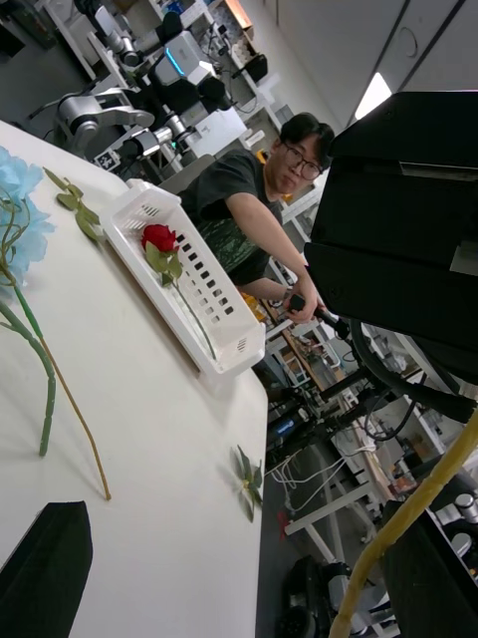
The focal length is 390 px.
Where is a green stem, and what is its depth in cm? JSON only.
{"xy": [52, 382], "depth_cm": 31.2}
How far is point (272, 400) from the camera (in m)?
1.34
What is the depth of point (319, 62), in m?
4.98
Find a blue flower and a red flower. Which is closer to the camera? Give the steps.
Blue flower: at (17, 180), depth ≈ 30.8 cm
Red flower: at (159, 235), depth ≈ 79.3 cm
Comparison: 30.8 < 79.3
Answer: blue flower
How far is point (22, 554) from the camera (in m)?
0.08
